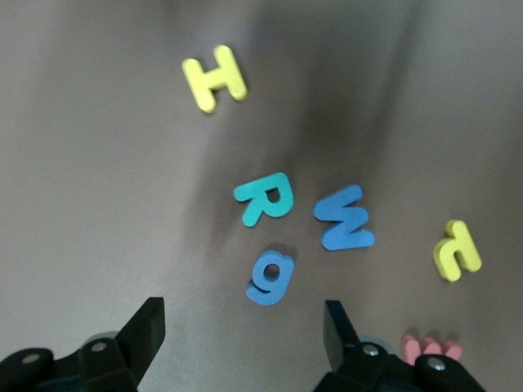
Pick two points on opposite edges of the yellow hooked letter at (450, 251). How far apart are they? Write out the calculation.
Real size: about 2.6 cm
Endpoints: (433, 259), (473, 242)
Apparent size = sqrt((473 - 433)^2 + (259 - 242)^2) = 43 px
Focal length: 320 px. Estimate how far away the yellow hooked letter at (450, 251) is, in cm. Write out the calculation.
Depth = focal length * real size / apparent size = 320 * 2.6 / 43 = 19.3 cm
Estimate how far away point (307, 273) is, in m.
0.204
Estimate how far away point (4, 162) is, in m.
0.196
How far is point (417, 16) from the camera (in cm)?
19.3
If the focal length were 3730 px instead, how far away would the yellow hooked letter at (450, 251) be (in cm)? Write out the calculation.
Depth = focal length * real size / apparent size = 3730 * 2.6 / 43 = 225.5 cm
